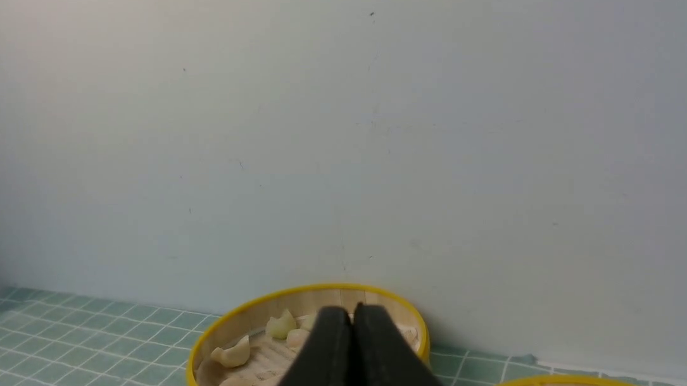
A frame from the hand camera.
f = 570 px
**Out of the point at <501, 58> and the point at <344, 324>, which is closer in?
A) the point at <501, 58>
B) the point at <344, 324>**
B) the point at <344, 324>

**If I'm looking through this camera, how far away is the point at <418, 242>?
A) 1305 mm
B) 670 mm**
B) 670 mm

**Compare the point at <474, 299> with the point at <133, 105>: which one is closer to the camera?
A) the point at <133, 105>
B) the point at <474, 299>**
B) the point at <474, 299>

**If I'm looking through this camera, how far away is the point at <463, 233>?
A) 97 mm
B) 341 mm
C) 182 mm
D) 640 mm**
D) 640 mm

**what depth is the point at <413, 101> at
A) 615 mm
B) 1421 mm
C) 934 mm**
A) 615 mm

